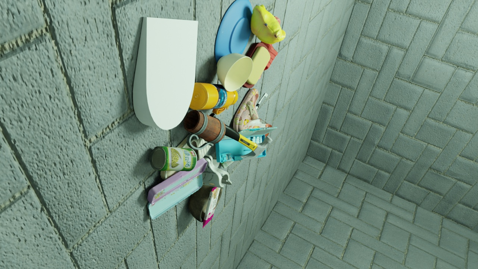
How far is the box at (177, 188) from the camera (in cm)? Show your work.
Edge pixels: (147, 205), (206, 166)
Actual size ≈ 22.2 cm
Apparent size = √((206 − 147)² + (205 − 166)²) = 71 px
Focal length ≈ 340 px
Distance from the camera = focal length × actual size ÷ apparent size = 340 × 22.2 ÷ 71 = 106.3 cm
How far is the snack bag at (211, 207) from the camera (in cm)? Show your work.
Edge pixels: (216, 187), (203, 227)
Actual size ≈ 16.3 cm
Apparent size = √((216 − 203)² + (227 − 187)²) = 42 px
Distance from the camera = focal length × actual size ÷ apparent size = 340 × 16.3 ÷ 42 = 132.0 cm
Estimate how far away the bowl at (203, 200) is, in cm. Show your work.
Edge pixels: (212, 186), (198, 221)
Actual size ≈ 14.7 cm
Apparent size = √((212 − 198)² + (221 − 186)²) = 38 px
Distance from the camera = focal length × actual size ÷ apparent size = 340 × 14.7 ÷ 38 = 131.5 cm
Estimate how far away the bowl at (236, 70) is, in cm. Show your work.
Edge pixels: (233, 53), (233, 91)
Actual size ≈ 11.5 cm
Apparent size = 91 − 53 = 38 px
Distance from the camera = focal length × actual size ÷ apparent size = 340 × 11.5 ÷ 38 = 102.9 cm
